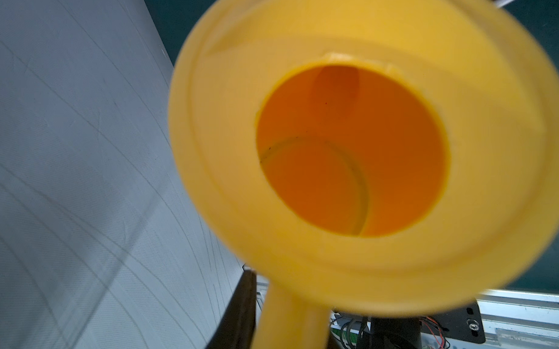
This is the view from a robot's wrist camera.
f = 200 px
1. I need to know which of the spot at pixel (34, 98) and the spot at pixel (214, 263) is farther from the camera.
the spot at pixel (214, 263)
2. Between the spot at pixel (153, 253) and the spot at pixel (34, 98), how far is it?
about 25.0 cm
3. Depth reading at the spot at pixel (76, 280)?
about 25.9 cm
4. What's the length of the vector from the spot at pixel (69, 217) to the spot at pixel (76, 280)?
about 7.6 cm
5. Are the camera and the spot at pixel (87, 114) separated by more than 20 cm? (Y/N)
Y
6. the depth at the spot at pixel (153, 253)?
about 33.2 cm
